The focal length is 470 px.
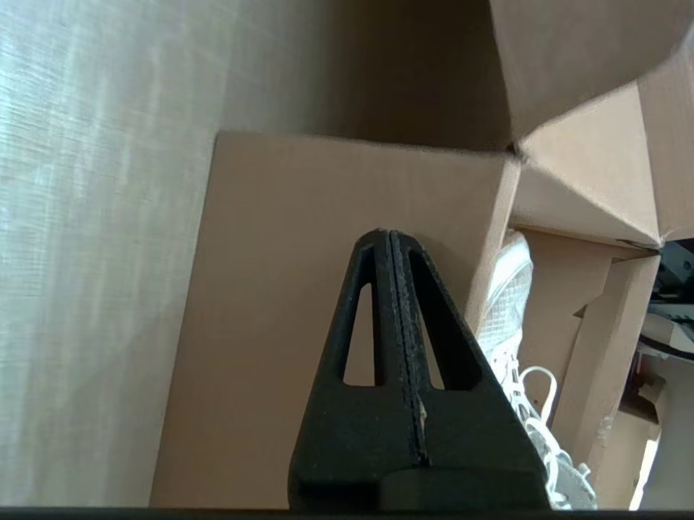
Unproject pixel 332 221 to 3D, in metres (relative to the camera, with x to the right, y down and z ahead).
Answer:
(-0.005, -0.014, 0.167)

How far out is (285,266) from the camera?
178 millimetres

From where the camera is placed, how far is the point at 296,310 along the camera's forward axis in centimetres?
17.4

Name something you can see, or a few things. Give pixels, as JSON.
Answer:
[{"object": "shoe", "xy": [515, 318]}]

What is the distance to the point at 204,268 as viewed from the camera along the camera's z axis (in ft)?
0.659

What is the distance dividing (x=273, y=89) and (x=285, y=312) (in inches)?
4.03

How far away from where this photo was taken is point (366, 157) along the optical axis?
0.161 metres

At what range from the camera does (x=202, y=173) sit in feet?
0.635

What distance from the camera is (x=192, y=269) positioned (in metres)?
0.204

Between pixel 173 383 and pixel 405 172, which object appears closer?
pixel 405 172

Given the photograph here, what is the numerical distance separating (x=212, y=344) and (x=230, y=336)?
1.1cm

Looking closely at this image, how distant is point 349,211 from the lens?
163mm

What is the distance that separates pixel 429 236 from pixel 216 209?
0.099m

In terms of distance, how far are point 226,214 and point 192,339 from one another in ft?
0.186

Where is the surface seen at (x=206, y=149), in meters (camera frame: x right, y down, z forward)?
(-0.057, -0.045, 0.191)

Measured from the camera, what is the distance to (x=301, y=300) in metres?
0.172
